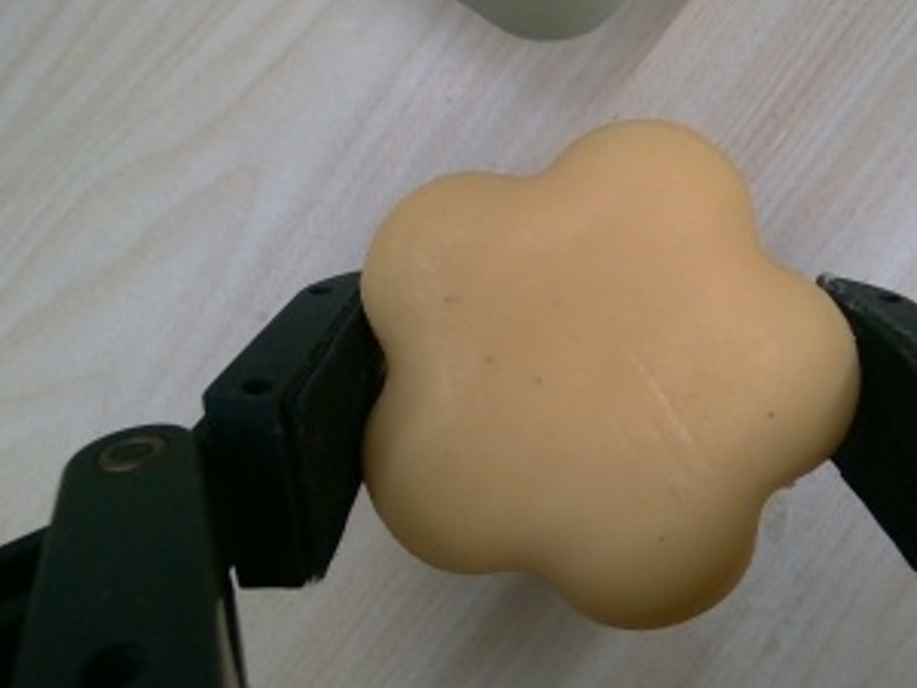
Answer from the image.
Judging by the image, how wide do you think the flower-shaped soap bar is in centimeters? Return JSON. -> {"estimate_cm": 5.7}
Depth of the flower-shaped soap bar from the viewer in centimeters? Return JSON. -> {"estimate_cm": 7.7}
